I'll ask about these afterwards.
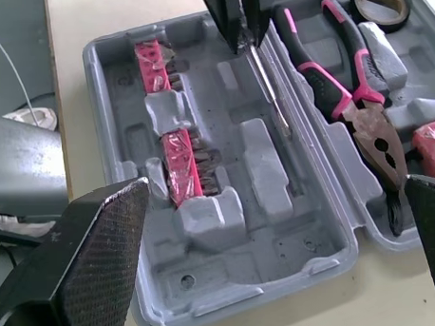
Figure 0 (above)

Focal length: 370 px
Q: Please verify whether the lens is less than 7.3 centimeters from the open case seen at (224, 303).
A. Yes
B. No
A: B.
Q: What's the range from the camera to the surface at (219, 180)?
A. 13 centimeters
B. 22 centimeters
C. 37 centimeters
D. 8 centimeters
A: B.
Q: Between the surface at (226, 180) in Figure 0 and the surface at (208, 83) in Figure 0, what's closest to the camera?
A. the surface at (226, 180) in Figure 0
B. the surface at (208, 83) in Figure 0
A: A.
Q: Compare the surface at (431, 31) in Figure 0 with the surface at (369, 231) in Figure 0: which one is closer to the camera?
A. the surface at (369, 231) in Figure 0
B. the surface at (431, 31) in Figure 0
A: A.
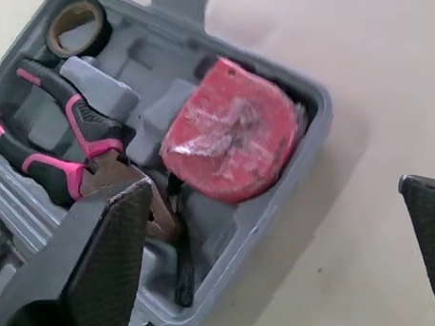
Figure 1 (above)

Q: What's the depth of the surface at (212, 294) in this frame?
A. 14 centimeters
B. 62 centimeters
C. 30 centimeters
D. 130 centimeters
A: A.
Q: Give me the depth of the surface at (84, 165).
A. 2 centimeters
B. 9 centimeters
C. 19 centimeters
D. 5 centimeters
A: C.
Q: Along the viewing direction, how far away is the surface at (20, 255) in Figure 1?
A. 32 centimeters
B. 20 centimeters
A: B.
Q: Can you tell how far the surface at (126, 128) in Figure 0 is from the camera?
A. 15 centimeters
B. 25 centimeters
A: B.
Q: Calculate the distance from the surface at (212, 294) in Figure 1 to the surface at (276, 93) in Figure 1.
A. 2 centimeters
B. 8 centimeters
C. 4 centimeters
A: B.
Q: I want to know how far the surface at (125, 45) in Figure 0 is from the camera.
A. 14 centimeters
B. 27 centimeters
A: B.
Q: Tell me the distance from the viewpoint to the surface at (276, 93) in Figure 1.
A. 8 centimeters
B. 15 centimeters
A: B.
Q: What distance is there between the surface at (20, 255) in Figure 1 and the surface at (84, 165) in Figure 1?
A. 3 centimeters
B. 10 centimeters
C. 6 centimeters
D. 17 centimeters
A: C.
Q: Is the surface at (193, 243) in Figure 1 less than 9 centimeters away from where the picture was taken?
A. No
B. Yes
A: A.
